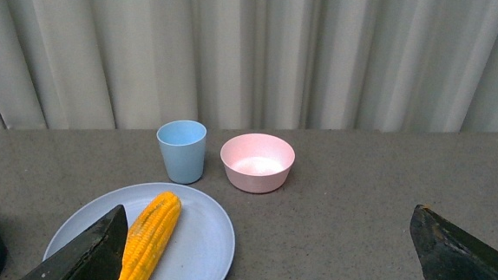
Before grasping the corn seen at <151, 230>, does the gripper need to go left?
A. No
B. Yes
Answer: B
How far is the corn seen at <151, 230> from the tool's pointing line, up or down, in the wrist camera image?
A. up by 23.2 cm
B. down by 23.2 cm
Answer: B
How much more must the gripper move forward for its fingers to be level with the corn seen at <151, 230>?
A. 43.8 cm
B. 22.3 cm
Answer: B
